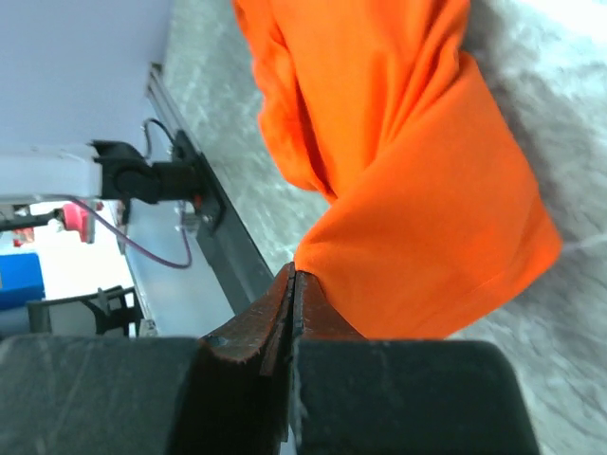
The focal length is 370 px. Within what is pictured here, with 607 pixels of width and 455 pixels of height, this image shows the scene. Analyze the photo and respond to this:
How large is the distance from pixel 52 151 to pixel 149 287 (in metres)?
0.517

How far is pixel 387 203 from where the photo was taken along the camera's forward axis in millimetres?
182

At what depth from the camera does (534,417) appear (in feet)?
0.768

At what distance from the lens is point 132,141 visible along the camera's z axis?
0.821 metres

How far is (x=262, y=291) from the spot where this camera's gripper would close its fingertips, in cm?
33.9

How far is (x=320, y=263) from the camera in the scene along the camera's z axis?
14.4 cm

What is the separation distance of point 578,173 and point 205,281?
546mm

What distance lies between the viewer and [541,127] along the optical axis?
0.216 metres

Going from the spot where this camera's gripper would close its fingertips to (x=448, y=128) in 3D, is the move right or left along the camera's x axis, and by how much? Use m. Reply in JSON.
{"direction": "right", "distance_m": 0.079}

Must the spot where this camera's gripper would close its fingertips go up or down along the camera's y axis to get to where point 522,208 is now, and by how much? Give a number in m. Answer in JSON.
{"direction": "up", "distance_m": 0.028}

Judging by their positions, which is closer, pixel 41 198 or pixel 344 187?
pixel 344 187

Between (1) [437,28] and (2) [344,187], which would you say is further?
(2) [344,187]

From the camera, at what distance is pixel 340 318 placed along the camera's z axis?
0.295 feet

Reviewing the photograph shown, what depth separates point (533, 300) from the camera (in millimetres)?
228

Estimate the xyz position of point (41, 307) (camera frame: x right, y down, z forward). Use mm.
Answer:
(-1261, 384, 1722)

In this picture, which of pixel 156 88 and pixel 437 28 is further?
pixel 156 88

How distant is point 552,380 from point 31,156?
55.2 centimetres

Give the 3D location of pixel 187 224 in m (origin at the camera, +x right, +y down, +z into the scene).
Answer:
(-0.209, -0.002, 0.628)

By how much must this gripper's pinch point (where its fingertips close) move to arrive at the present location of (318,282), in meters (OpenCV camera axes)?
(0.008, 0.001, -0.018)

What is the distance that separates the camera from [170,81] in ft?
2.195

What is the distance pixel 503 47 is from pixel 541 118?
5.1 cm

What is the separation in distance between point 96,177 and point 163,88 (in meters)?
0.291

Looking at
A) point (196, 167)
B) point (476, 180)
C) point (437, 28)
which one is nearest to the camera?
point (476, 180)

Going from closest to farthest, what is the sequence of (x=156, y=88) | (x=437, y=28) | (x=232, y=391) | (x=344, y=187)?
(x=232, y=391)
(x=437, y=28)
(x=344, y=187)
(x=156, y=88)

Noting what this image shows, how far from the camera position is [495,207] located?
0.195m

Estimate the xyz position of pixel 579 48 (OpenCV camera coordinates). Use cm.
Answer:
(14.4, -9.5, 19.8)

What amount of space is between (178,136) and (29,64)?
27.7 cm
